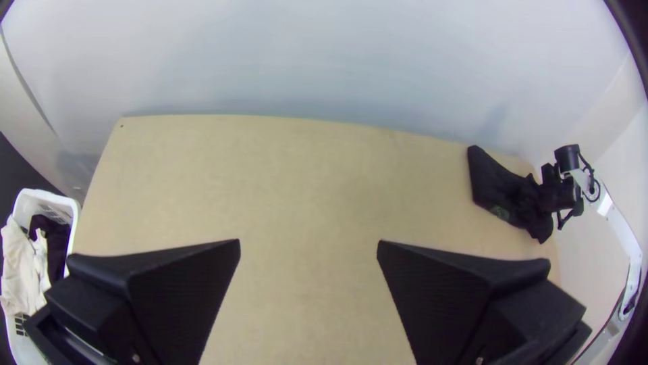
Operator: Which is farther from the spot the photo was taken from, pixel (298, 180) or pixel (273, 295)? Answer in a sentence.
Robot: Of pixel (298, 180) and pixel (273, 295), the one with the larger depth is pixel (298, 180).
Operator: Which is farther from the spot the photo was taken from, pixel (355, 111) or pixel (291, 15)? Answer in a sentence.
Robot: Of pixel (355, 111) and pixel (291, 15), the one with the larger depth is pixel (355, 111).
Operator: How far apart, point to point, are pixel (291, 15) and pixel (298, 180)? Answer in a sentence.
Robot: Measured point to point, pixel (291, 15) and pixel (298, 180) are 10.3 in apart.
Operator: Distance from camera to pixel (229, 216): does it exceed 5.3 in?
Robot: yep
